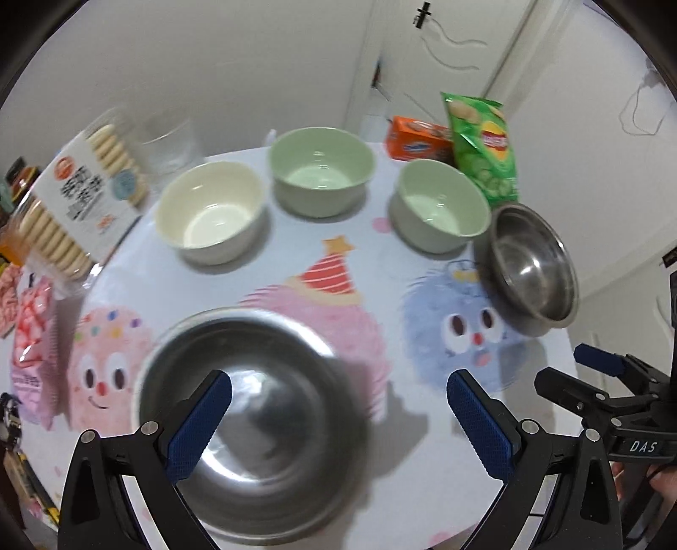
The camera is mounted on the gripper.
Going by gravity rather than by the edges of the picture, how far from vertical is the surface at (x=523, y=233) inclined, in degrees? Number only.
39
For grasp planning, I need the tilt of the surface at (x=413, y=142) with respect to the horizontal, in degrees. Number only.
89
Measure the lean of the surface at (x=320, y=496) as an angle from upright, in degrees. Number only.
21
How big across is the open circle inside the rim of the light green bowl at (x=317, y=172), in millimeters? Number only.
109
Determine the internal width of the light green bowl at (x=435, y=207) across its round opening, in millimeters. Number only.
110
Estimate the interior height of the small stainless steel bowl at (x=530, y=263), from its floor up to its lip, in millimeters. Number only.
53
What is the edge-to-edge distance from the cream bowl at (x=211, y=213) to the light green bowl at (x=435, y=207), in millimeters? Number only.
131
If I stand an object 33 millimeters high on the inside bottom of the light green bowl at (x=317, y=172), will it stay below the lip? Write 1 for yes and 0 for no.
1
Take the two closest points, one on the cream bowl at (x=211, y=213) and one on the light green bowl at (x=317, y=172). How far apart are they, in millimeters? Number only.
13
